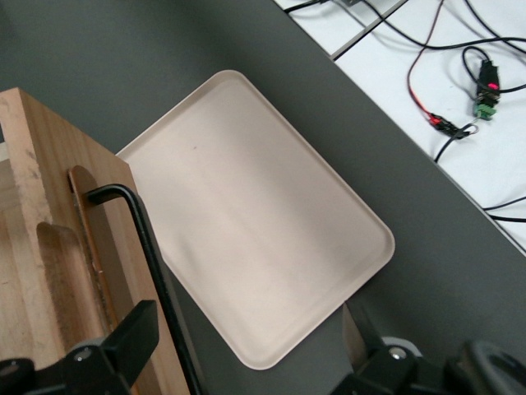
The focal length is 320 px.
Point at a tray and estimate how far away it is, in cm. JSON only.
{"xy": [267, 239], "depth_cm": 46.1}
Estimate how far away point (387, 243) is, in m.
0.45
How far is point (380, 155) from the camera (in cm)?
47.5
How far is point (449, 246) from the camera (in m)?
0.44
